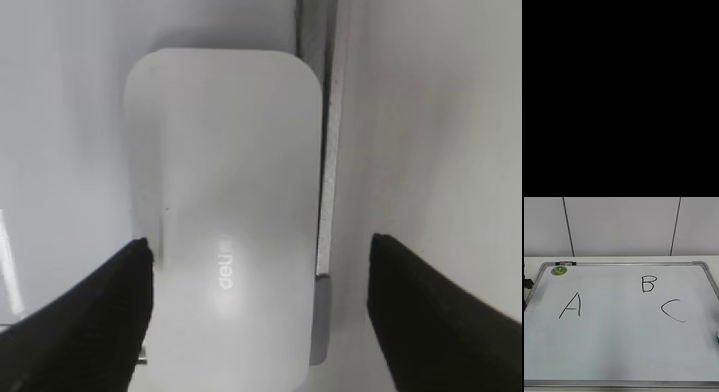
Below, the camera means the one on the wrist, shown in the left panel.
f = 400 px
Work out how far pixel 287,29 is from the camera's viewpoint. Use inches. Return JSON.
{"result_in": 6}
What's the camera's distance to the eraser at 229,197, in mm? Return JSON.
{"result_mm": 136}
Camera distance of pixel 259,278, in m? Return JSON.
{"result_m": 0.14}
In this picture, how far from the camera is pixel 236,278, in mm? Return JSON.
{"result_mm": 143}
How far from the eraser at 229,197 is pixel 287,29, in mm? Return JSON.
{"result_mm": 66}
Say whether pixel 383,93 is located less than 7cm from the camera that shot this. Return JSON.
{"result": false}
